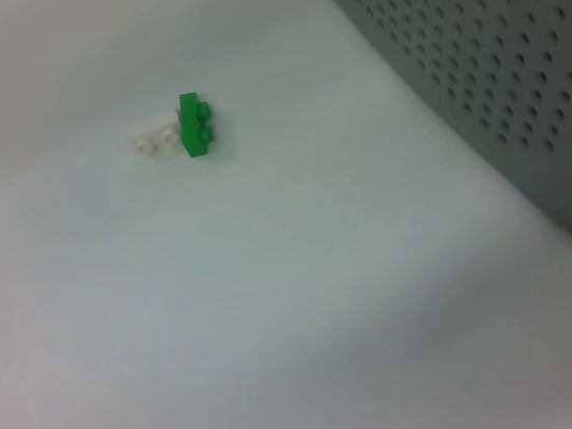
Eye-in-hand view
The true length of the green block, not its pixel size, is 0.035 meters.
